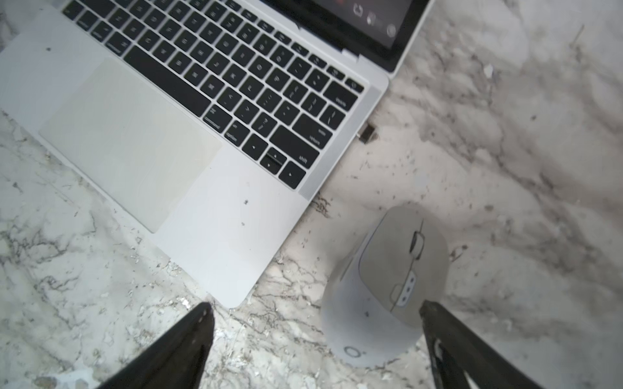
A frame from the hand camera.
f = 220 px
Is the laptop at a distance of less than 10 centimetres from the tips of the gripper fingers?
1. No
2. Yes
1
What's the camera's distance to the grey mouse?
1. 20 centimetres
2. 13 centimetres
2
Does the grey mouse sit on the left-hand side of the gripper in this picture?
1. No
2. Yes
1
